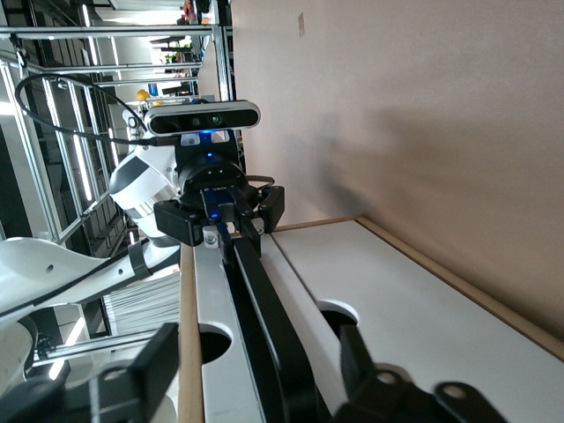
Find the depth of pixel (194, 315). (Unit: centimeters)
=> 21.8
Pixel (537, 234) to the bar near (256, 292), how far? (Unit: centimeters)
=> 16.2
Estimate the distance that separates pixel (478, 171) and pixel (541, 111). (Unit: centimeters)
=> 5.4
